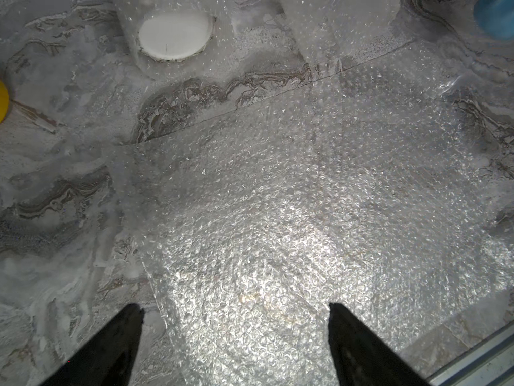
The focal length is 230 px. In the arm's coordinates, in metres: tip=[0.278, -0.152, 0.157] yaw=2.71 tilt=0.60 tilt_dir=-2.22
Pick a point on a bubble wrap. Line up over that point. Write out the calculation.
Bubble wrap: pixel (310, 200)
Spot straight below the gripper: (219, 263)
Gap right in the picture ≈ 0.103 m
Gap up in the picture ≈ 0.063 m
Picture right, in the arm's axes = (cos(yaw), sin(yaw)) = (cos(2.71), sin(2.71)) = (-0.908, 0.418)
Picture up, in the arm's axes = (-sin(yaw), cos(yaw)) = (-0.418, -0.908)
Move = gap right × picture right + gap up × picture up = 0.103 × (-0.908, 0.418) + 0.063 × (-0.418, -0.908) = (-0.120, -0.014) m
New position = tip + move = (0.278, -0.152) + (-0.120, -0.014) = (0.158, -0.166) m
Distance to move = √((-0.120)² + (-0.014)²) = 0.121 m
Already lined up (within 0.02 m)? 0.121 ≥ 0.02, so no
